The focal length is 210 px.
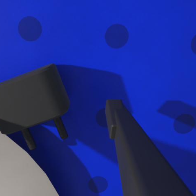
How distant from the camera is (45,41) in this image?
0.11 metres

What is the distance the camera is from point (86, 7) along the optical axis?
4.34 inches

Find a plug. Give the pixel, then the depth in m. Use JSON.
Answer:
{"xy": [29, 102], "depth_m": 0.095}

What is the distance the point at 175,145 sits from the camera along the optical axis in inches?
5.37

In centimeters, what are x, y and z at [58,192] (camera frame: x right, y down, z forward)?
(-2.7, 6.3, 13.9)

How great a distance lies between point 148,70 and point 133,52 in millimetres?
14

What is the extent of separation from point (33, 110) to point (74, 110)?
33 mm

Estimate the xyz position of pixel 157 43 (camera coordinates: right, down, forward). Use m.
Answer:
(0.032, -0.030, 0.119)

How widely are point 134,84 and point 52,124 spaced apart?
0.179ft

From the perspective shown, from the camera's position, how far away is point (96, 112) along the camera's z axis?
0.13 meters

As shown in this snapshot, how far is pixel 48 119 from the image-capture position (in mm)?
98

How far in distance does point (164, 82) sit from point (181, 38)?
26 millimetres

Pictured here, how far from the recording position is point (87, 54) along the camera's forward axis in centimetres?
11.7

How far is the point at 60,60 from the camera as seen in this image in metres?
0.12

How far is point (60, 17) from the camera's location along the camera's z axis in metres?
0.11
